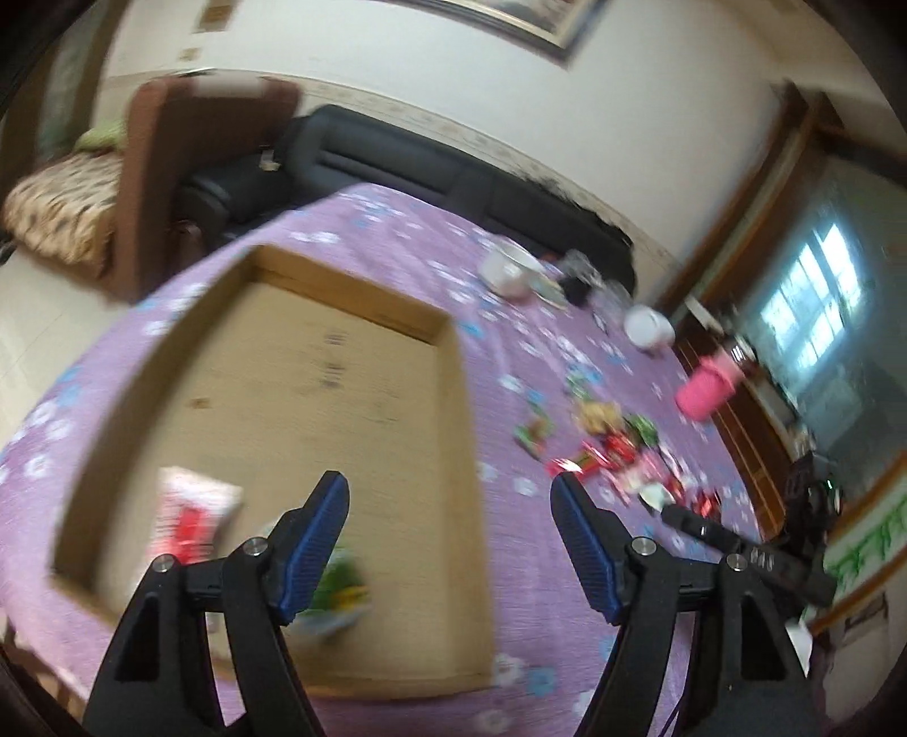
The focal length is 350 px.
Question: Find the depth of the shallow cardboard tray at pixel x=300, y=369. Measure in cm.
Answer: 23.1 cm.

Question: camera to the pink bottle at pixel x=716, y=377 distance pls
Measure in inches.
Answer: 19.4 in.

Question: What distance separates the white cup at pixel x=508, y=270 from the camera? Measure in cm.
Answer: 45.4 cm.

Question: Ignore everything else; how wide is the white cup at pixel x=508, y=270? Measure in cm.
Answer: 7.8 cm.

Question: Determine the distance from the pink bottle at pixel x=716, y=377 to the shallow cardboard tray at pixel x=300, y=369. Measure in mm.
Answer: 640 mm.

